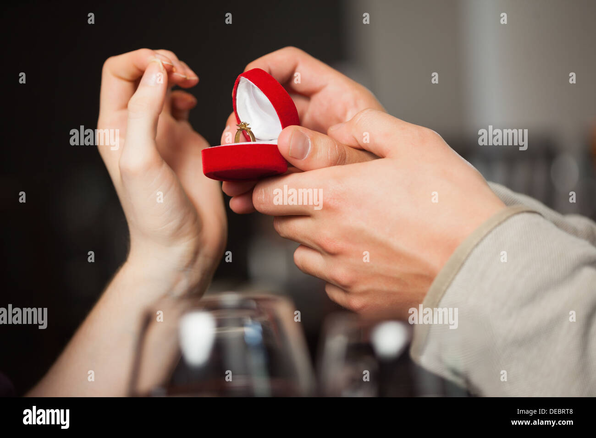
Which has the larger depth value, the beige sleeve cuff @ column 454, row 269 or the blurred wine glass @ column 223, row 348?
The farther one is the blurred wine glass.
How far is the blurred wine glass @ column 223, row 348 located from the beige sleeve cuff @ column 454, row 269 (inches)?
They're about 5.3 inches apart.
